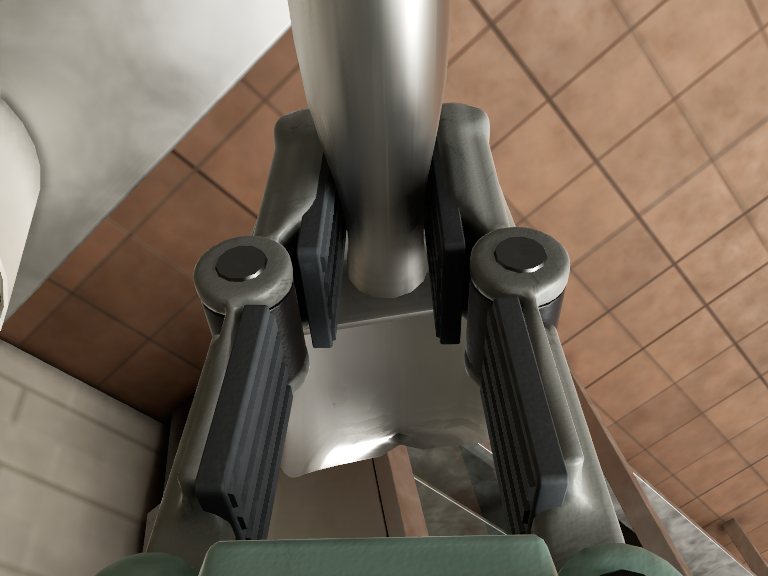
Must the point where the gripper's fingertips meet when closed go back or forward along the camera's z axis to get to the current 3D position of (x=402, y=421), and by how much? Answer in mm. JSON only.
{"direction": "forward", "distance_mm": 124}

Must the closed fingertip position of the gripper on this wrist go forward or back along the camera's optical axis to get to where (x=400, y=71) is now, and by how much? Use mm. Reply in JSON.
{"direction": "back", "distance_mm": 44}

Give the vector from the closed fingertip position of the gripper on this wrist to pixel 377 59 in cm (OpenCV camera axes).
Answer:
(-0.1, -1.2, -4.7)

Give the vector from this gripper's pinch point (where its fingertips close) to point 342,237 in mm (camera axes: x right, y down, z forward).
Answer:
(-8, 8, 3)

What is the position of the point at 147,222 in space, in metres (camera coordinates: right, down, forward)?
(-0.482, -0.133, 1.385)

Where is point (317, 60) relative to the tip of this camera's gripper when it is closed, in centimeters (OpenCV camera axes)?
(-0.9, -1.3, -4.4)

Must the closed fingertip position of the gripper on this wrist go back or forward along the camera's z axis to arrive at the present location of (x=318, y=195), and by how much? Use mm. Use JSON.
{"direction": "back", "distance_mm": 19}

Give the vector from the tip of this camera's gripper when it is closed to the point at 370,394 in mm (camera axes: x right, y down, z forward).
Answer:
(-5, 54, 98)

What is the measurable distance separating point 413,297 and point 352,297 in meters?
0.013

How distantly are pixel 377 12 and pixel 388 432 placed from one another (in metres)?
0.203

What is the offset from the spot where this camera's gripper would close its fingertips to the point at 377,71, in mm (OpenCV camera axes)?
(-1, -11, -46)

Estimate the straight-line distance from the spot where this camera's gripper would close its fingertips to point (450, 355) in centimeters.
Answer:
8.8

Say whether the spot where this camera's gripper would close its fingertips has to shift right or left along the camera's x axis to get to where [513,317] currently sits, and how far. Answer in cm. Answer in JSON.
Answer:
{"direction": "right", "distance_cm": 1.8}

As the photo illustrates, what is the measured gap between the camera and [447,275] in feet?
0.362

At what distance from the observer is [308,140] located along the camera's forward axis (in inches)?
5.03

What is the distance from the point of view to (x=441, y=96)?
4.10 inches

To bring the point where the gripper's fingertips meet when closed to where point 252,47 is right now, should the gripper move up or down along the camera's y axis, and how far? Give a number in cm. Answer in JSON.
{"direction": "up", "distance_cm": 11.3}

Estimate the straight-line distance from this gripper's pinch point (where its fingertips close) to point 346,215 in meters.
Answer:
0.010

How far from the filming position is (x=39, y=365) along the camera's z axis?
1527mm
